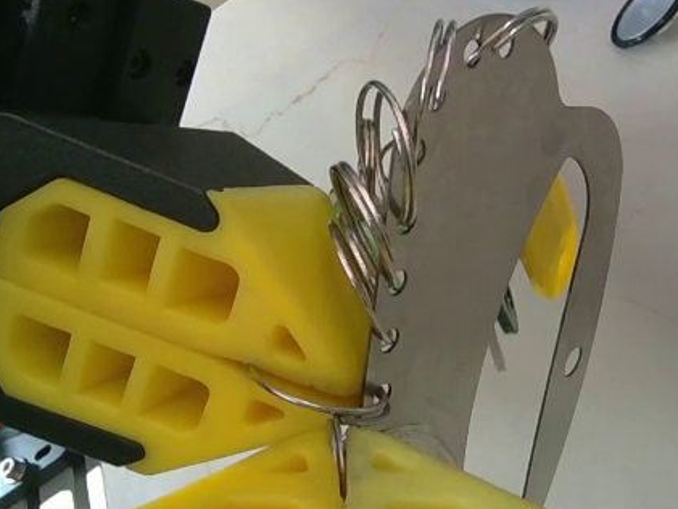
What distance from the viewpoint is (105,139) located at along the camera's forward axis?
9.9 centimetres

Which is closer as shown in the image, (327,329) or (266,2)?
(327,329)

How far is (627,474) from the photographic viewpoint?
0.219 meters

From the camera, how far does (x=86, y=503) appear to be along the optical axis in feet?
1.030

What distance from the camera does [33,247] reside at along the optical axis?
0.098m

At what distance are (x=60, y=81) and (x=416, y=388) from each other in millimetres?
91

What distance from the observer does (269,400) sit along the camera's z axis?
0.100 meters

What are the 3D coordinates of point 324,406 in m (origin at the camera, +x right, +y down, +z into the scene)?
(-0.002, 0.023, 0.098)

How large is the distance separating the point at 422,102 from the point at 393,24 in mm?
367

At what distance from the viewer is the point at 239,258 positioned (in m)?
0.094

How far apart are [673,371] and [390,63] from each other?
0.849ft

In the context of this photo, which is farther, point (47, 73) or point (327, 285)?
point (47, 73)

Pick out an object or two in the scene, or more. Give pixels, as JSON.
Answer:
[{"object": "keyring", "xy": [401, 161]}]

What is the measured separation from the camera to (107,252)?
3.80 inches

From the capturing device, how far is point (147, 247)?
0.100m

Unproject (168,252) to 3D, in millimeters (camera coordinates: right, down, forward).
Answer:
(-26, 0, 95)

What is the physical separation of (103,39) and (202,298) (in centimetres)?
6.4

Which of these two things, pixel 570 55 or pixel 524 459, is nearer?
pixel 524 459
